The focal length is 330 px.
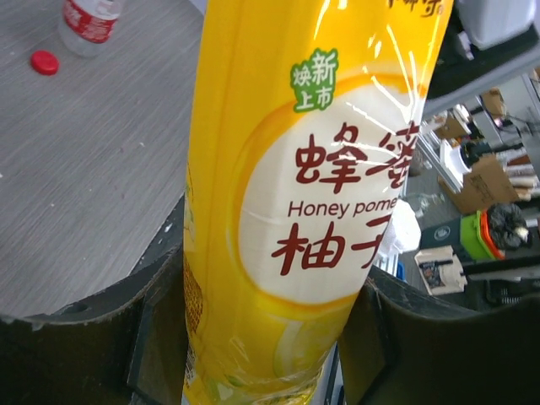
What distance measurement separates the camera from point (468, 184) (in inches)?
138.77

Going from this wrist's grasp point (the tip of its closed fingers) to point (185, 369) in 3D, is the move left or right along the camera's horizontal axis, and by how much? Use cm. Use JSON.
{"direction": "left", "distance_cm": 2.7}

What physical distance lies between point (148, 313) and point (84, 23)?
0.49m

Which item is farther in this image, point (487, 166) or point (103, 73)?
point (487, 166)

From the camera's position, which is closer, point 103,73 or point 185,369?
point 185,369

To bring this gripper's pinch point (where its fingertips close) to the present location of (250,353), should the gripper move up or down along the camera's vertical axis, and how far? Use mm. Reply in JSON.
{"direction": "down", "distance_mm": 23}

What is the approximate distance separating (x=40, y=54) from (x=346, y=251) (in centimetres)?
53.9

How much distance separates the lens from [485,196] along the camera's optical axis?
11.562 feet

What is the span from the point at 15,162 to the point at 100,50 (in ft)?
0.71

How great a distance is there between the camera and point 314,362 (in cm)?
9.9

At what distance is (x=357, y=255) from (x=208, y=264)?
0.04m

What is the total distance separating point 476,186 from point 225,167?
4082mm

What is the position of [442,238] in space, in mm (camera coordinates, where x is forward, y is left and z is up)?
(2697, -1407, -279)

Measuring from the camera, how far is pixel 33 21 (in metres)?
0.46

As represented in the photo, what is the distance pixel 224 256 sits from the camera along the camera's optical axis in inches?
2.99

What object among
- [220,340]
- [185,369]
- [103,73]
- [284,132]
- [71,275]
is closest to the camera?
[284,132]

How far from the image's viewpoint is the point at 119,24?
21.80 inches

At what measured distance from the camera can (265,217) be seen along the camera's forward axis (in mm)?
68

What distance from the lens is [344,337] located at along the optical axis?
11.0 cm

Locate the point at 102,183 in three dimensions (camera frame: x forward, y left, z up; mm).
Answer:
(459, 234, 29)

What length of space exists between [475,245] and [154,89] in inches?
107.15

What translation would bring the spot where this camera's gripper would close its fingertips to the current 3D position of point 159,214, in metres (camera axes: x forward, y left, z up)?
(0.352, 0.166, 0.002)

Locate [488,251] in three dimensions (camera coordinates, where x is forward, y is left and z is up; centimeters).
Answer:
(253.9, -168.2, -36.8)

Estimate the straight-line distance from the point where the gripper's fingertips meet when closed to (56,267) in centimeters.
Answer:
35.7

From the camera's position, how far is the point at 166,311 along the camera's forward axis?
9.7 centimetres

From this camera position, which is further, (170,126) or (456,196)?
(456,196)

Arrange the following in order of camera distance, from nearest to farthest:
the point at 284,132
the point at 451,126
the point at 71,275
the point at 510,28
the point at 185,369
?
the point at 284,132
the point at 185,369
the point at 510,28
the point at 71,275
the point at 451,126
